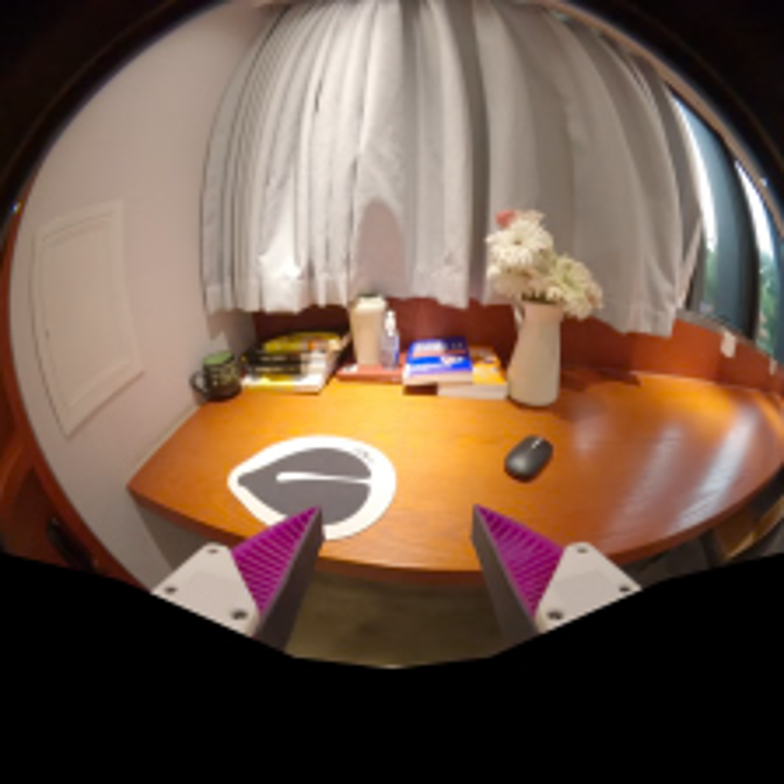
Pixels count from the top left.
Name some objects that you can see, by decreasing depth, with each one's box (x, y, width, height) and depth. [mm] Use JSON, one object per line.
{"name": "yellow book", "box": [259, 332, 91, 22], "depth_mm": 728}
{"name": "orange book", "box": [336, 364, 66, 21], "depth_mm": 716}
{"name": "clear plastic bottle", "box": [382, 312, 17, 56], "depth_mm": 688}
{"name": "blue book", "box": [402, 336, 70, 49], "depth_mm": 680}
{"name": "beige cup", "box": [350, 298, 38, 70], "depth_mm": 664}
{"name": "yellow book", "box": [438, 346, 70, 53], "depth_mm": 647}
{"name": "dark green mug", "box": [189, 350, 53, 49], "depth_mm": 624}
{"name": "white vase", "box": [508, 301, 56, 105], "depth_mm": 578}
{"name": "white flower", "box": [486, 210, 116, 108], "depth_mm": 438}
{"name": "black and white mat", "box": [228, 438, 168, 101], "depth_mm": 431}
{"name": "black computer mouse", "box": [504, 434, 49, 46], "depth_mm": 429}

